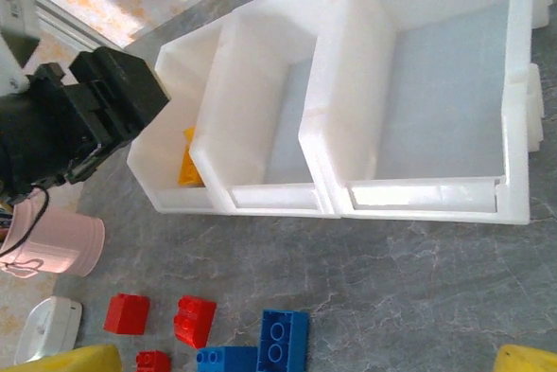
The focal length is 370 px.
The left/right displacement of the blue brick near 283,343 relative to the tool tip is 2 centimeters to the left.
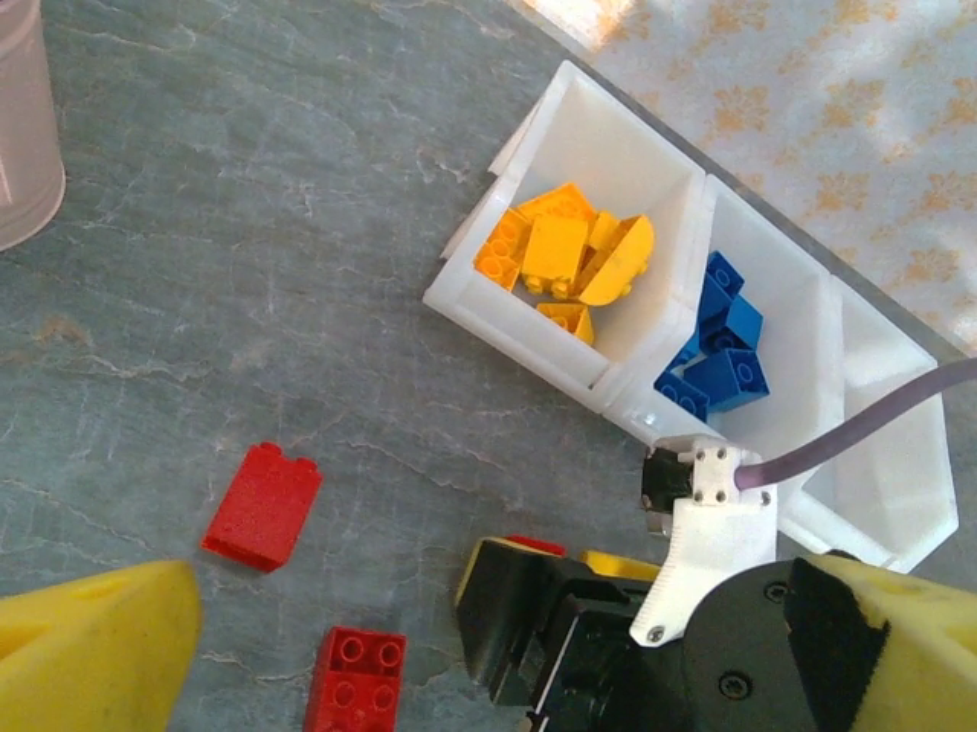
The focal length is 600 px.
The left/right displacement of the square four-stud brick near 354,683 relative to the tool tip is 5 centimeters to the left.
